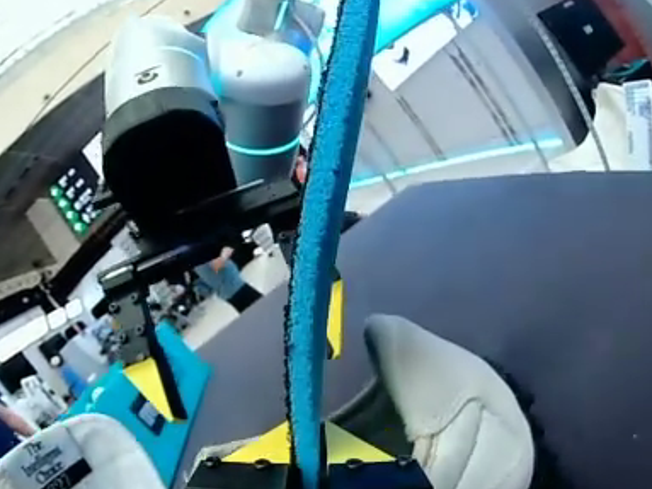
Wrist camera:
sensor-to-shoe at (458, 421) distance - 95 mm
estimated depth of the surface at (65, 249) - 5655 mm
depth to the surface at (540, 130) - 2841 mm
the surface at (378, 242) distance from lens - 687 mm
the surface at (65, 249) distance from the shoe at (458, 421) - 7511 mm
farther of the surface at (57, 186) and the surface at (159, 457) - the surface at (57, 186)
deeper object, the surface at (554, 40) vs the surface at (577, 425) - the surface at (554, 40)
